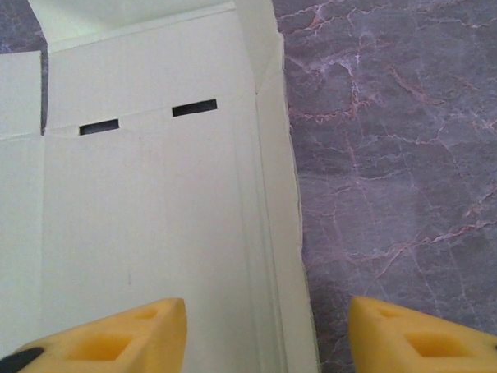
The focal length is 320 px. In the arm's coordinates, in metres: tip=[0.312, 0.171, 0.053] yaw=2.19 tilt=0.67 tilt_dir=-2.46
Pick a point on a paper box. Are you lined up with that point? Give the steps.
Paper box: pixel (154, 191)
Where the gripper would land if it went straight down: (272, 297)
Gap right in the picture ≈ -0.051 m
Gap up in the picture ≈ 0.045 m
Picture right, in the arm's axes = (cos(yaw), sin(yaw)) = (cos(2.19), sin(2.19)) = (-0.580, 0.814)
Picture up, in the arm's axes = (-sin(yaw), cos(yaw)) = (-0.814, -0.580)
Move = gap right × picture right + gap up × picture up = -0.051 × (-0.580, 0.814) + 0.045 × (-0.814, -0.580) = (-0.007, -0.068) m
New position = tip + move = (0.312, 0.171) + (-0.007, -0.068) = (0.305, 0.103) m
Distance to move = √((-0.007)² + (-0.068)²) = 0.068 m
Lined up (within 0.02 m)? 0.068 ≥ 0.02, so no
